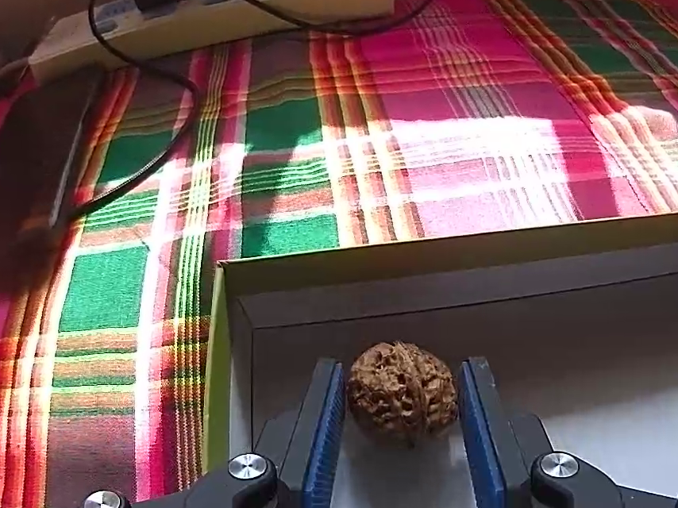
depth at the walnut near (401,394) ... 4.6 inches
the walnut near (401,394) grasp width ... 1.1 inches
